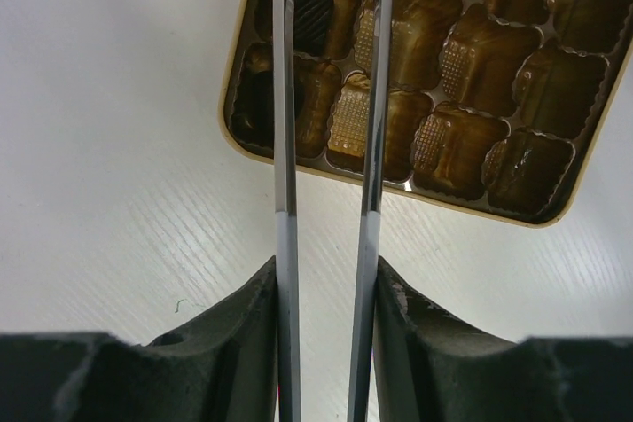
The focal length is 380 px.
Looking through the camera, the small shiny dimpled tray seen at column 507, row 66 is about eighteen centimetres away.
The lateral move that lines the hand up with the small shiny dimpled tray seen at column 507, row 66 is nine centimetres right.
